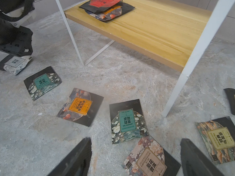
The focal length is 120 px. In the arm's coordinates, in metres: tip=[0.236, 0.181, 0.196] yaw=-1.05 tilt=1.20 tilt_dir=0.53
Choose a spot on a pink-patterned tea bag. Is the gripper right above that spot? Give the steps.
Pink-patterned tea bag: at (147, 160)
Spot straight below the gripper: (136, 172)
Gap right in the picture ≈ 0.023 m
Gap up in the picture ≈ 0.019 m
Picture right, in the arm's axes = (cos(yaw), sin(yaw)) = (cos(-1.05), sin(-1.05)) = (0.498, -0.867)
Picture up, in the arm's axes = (-sin(yaw), cos(yaw)) = (0.867, 0.498)
Move = gap right × picture right + gap up × picture up = 0.023 × (0.498, -0.867) + 0.019 × (0.867, 0.498) = (0.028, -0.010) m
Target = tip + move = (0.236, 0.181) + (0.028, -0.010) = (0.264, 0.171) m
Length of the move = √(0.028² + (-0.010)²) = 0.030 m
Lined up (within 0.02 m)? 0.030 ≥ 0.02, so no
